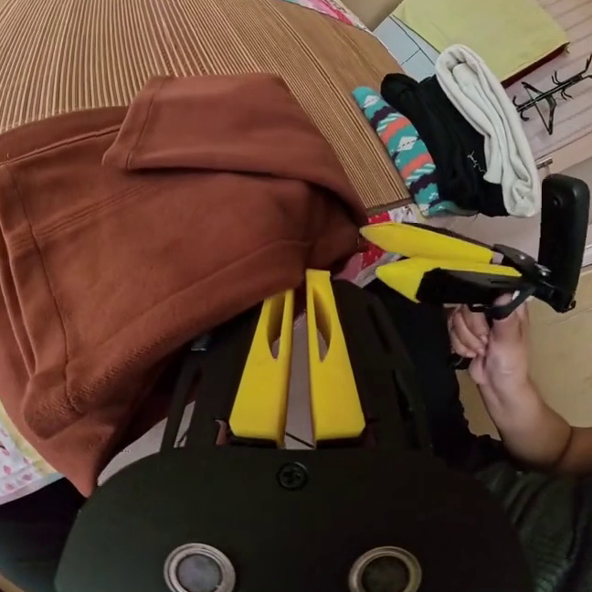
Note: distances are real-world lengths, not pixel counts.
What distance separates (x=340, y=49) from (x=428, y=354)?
931 millimetres

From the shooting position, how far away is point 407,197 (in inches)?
21.15

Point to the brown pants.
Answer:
(163, 232)

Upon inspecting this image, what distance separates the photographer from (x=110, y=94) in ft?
0.735

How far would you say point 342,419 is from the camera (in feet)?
0.219

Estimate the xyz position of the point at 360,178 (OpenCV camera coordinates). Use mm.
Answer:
(121, -221, 446)

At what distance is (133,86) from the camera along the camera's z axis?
244 mm

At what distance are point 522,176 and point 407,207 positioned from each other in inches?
10.14

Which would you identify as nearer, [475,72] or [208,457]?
[208,457]

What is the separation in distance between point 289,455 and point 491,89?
2.180 ft

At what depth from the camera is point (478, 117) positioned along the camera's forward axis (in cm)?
36.5

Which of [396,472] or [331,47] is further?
[331,47]

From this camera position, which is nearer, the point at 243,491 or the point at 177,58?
the point at 243,491

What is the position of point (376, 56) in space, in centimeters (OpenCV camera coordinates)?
(33.4, -99.5, 75.0)

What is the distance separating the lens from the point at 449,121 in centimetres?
41.8

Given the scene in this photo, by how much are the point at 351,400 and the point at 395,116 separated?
0.674 metres

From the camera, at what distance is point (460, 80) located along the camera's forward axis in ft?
1.214

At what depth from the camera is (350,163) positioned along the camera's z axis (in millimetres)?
440
